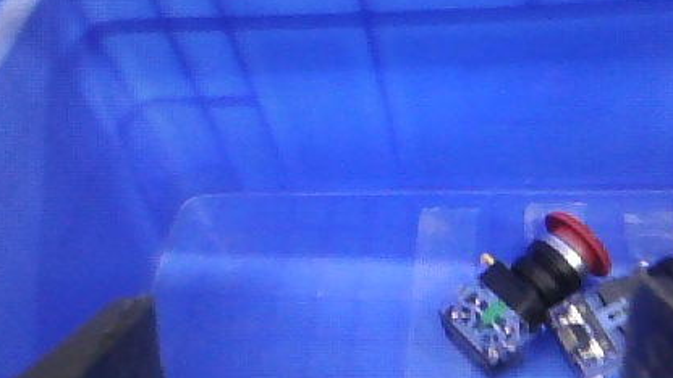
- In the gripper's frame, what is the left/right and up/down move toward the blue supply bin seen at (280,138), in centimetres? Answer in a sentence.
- It's 5.4 centimetres to the left and 7.7 centimetres down in the gripper's frame.
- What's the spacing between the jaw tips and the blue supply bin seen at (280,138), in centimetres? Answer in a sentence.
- Distance is 29.8 centimetres.
